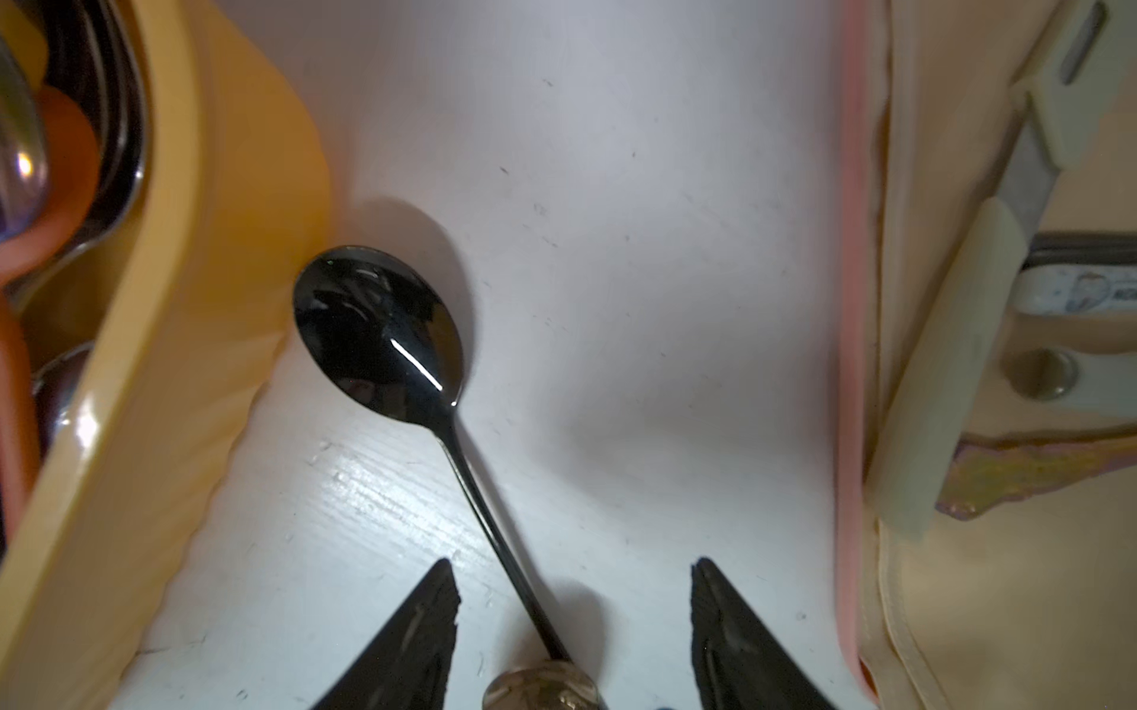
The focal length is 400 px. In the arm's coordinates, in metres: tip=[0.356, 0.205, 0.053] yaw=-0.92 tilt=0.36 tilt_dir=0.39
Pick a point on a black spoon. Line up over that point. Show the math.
Black spoon: pixel (373, 319)
Where the gripper would land: (556, 497)
Offset right in the picture ≈ -0.051 m
Offset up in the picture ≈ 0.057 m
Picture right, in the arm's axes = (cos(yaw), sin(yaw)) = (cos(-0.92), sin(-0.92)) = (0.606, -0.796)
Picture up, in the arm's axes = (-sin(yaw), cos(yaw)) = (0.796, 0.606)
Move = offset right · picture right + offset up · picture up = -0.051 · (0.606, -0.796) + 0.057 · (0.796, 0.606) = (0.014, 0.075) m
Target = tip + move = (0.356, 0.205) + (0.014, 0.075) = (0.370, 0.280) m
Length of the move = √(0.014² + 0.075²) = 0.076 m
Lined up before the move (within 0.02 m)? 0.076 ≥ 0.02, so no
